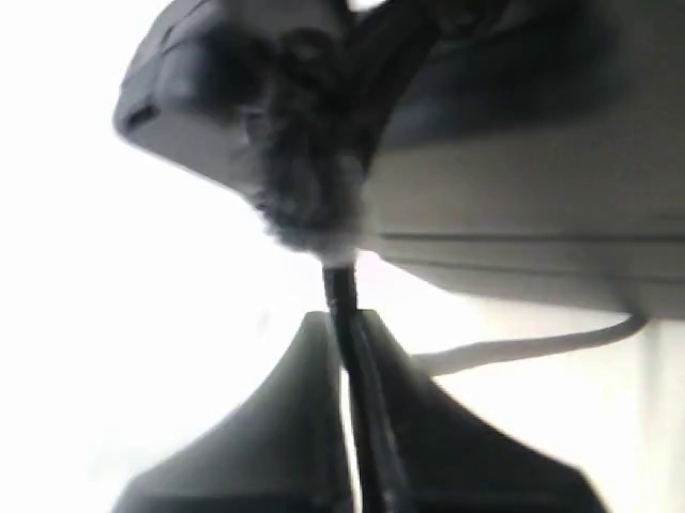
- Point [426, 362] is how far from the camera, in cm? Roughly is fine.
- 33 cm.
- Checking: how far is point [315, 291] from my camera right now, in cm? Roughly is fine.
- 46 cm.
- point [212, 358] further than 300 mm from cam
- Yes.
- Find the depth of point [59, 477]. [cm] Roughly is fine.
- 42 cm.
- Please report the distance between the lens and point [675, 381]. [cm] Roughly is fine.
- 22 cm.
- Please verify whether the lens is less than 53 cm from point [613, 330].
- Yes.
